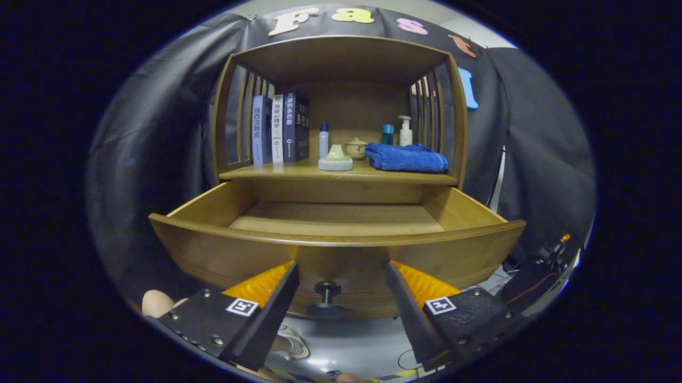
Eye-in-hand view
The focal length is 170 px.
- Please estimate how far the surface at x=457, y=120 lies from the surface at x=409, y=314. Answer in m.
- Estimated: 0.395m.
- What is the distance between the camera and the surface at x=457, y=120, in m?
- Depth: 0.281m.
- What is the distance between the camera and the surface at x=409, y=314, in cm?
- Somewhere near 7.5cm.
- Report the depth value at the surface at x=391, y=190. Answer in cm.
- Roughly 45.1cm.
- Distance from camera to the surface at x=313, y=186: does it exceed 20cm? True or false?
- true
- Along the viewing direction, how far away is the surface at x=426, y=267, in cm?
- About 14.8cm.
